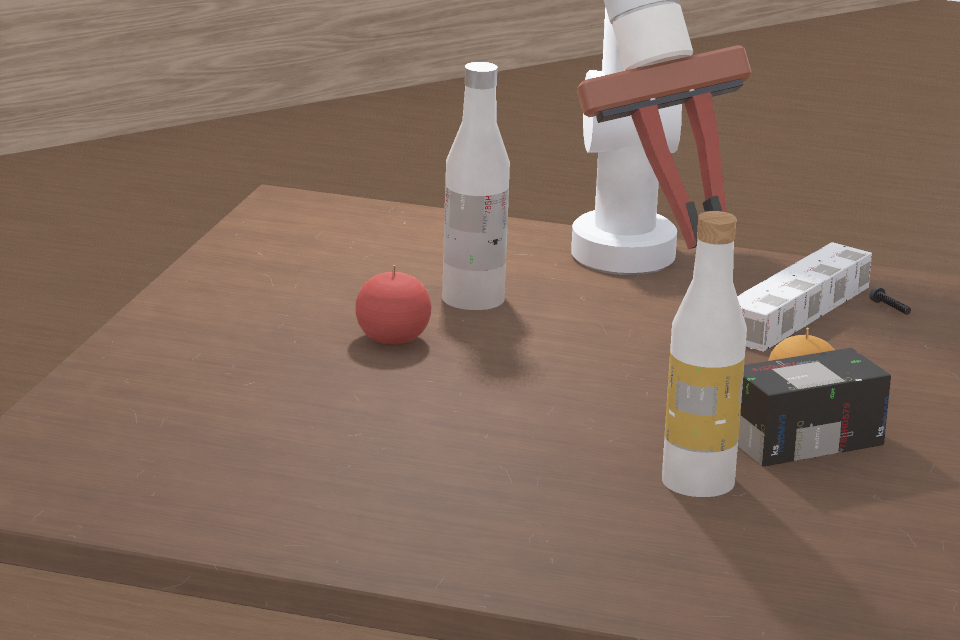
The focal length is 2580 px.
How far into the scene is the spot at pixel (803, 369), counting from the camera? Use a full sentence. The spot at pixel (803, 369) is at a depth of 218 centimeters.
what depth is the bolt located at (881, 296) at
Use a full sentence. The camera sees the bolt located at (881, 296) at a depth of 249 centimeters.
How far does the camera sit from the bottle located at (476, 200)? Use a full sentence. The camera is separated from the bottle located at (476, 200) by 241 centimeters.
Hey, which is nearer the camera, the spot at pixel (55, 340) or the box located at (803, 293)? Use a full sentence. For the spot at pixel (55, 340) versus the box located at (803, 293), closer to the camera is the box located at (803, 293).
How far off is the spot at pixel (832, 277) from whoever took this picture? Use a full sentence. From where the picture was taken, the spot at pixel (832, 277) is about 246 centimeters away.
